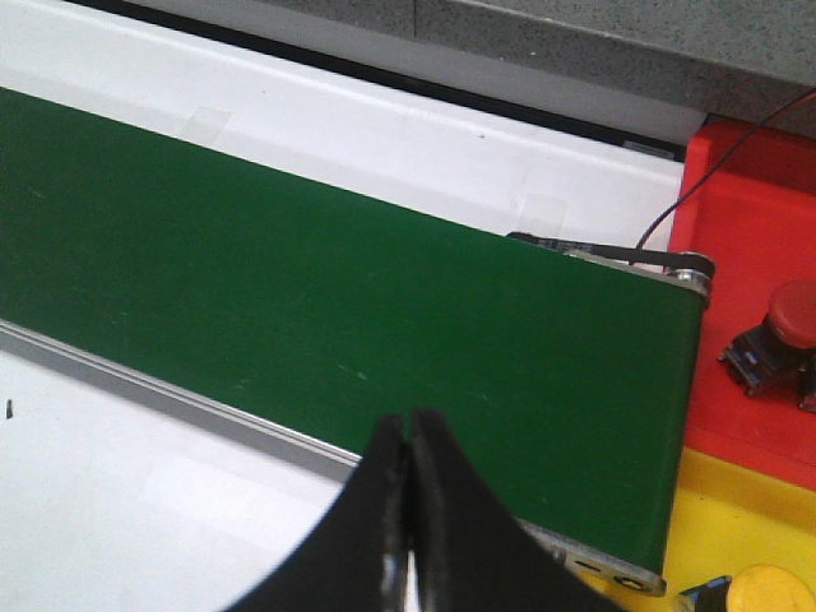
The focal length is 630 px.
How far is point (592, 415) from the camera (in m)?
0.308
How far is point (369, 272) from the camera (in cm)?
35.2
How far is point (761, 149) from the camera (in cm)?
44.7
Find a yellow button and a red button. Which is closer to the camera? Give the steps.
Yellow button: at (760, 587), depth ≈ 26.1 cm
Red button: at (792, 313), depth ≈ 32.9 cm
Comparison: 26.1 < 32.9
Closer: yellow button
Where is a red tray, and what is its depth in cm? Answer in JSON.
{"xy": [752, 217], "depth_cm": 45.2}
